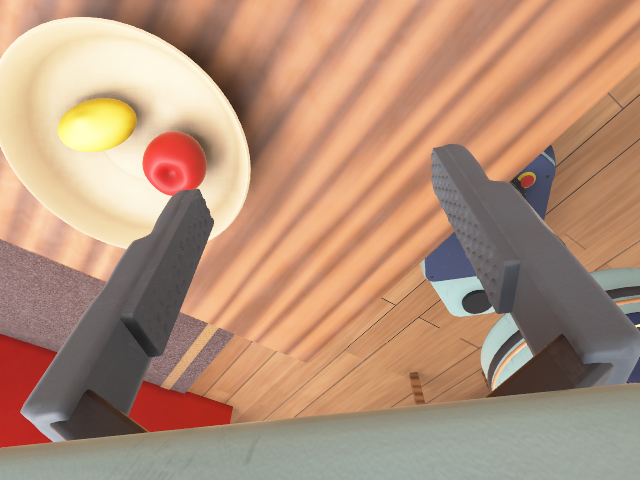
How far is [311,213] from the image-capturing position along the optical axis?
0.418 meters

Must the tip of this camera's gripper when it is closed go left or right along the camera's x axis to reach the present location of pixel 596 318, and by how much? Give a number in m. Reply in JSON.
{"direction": "right", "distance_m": 0.047}

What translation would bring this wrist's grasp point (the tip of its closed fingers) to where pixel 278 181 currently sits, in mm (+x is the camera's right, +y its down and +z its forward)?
(-42, -43, 261)

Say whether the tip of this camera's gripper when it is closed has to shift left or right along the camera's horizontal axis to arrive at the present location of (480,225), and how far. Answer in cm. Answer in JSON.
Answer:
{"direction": "right", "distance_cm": 3.9}

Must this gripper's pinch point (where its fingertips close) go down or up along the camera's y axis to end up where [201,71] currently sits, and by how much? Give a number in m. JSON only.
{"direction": "up", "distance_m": 0.108}

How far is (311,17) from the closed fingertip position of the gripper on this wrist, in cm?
23.6

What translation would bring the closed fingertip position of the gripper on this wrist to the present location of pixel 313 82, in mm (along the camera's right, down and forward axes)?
(-4, -122, 202)

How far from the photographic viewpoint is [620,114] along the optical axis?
1.108 meters

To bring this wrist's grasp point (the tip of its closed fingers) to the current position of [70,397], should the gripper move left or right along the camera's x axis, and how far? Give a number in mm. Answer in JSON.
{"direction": "left", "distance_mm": 44}

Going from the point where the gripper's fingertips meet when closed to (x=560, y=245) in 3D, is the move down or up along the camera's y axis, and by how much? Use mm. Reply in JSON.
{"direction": "down", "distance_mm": 20}

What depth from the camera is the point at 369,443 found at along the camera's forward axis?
3.8 centimetres

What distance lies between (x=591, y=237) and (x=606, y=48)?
1309mm

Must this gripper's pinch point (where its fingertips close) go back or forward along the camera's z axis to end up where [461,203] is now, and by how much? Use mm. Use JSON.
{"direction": "back", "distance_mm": 33}

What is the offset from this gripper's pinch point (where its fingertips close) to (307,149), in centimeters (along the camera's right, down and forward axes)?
(-1.1, -7.1, 24.0)

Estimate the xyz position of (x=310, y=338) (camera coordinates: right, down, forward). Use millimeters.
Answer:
(-14, 144, 548)

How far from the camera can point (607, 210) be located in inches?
51.54

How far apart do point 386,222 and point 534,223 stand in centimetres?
34.4

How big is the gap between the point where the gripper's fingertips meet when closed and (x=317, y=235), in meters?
0.303

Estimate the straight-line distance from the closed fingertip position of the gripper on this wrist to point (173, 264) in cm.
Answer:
5.5

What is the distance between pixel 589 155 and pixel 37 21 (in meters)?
1.397
